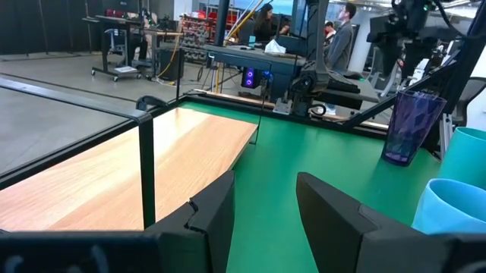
Tell me the sideways distance I'd have to cover to line up with the teal cup at column 463, row 167. [cm] Roughly is fine. 32 to the right
How much more must the gripper move forward for its fingers to be level with the teal cup at column 463, row 167? [cm] Roughly is fine. 24
